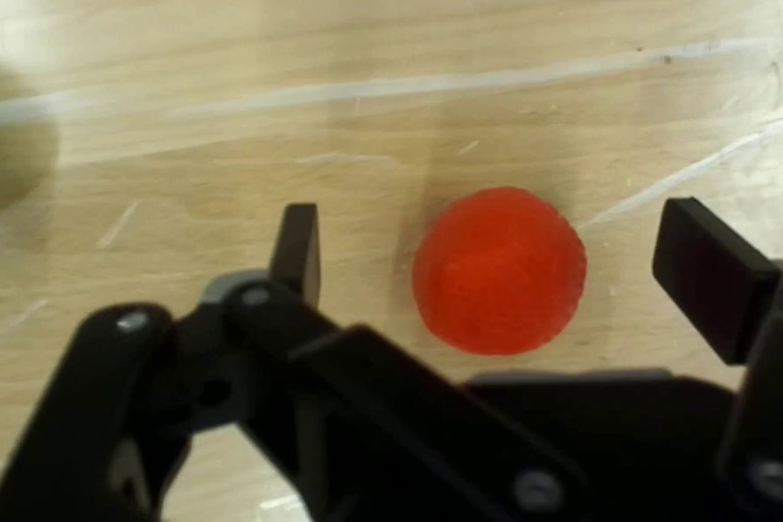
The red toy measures 4.3 cm across.
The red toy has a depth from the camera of 14.9 cm.
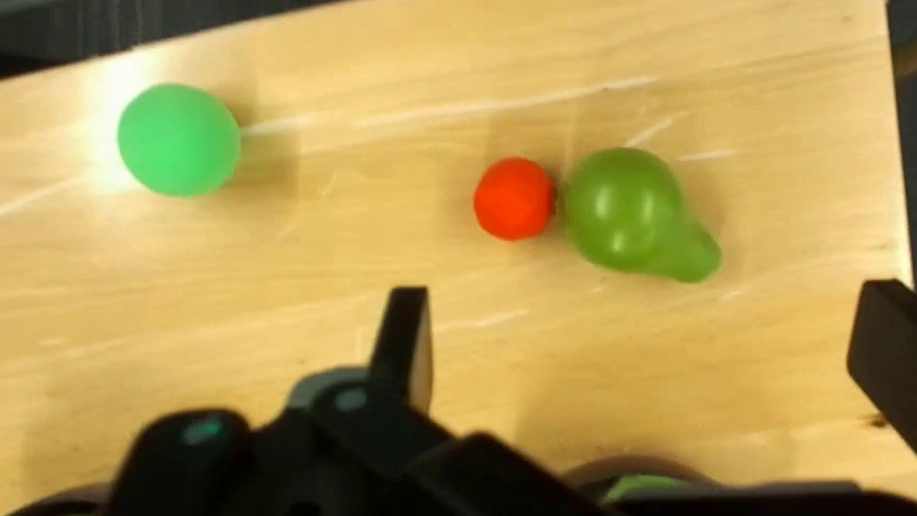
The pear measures 6.1 cm across.
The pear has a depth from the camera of 38.7 cm.
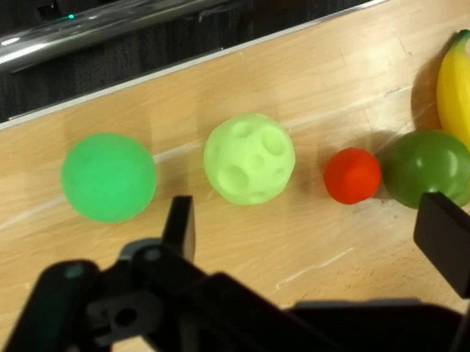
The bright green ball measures 5.8 cm across.
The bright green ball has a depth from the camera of 24.4 cm.
